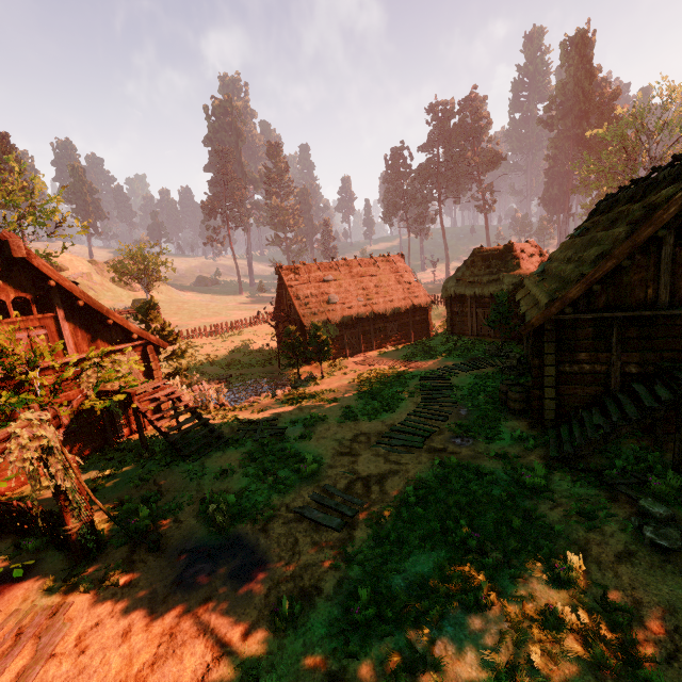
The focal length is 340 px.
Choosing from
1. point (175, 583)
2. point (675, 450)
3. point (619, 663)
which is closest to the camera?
point (619, 663)

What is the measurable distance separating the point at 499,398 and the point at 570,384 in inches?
117

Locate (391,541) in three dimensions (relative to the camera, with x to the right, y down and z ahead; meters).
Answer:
(1.04, 4.14, 7.03)

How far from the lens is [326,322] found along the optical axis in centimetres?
2680

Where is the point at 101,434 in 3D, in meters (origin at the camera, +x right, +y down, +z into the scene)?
(-9.41, 3.67, 13.41)

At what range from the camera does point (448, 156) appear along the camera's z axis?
69562 mm

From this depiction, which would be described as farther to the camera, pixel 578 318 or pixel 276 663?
pixel 578 318

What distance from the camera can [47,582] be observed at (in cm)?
718

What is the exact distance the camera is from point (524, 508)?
748 centimetres

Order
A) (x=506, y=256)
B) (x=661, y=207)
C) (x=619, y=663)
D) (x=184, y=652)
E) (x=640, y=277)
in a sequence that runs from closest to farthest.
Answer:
(x=619, y=663)
(x=184, y=652)
(x=661, y=207)
(x=640, y=277)
(x=506, y=256)

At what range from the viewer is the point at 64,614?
641 cm

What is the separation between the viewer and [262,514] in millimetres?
8336

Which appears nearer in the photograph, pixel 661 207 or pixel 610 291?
pixel 661 207

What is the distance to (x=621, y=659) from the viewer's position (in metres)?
4.57

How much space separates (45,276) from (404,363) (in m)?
18.4

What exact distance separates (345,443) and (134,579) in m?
6.59

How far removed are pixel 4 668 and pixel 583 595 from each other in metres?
9.43

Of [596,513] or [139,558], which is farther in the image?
[139,558]

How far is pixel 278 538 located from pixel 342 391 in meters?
10.4

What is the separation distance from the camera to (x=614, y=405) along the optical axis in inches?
369

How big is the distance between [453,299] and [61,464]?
25099mm

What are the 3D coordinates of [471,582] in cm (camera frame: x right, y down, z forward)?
(227, 420, 593)

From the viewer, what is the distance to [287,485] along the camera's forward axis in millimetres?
9164
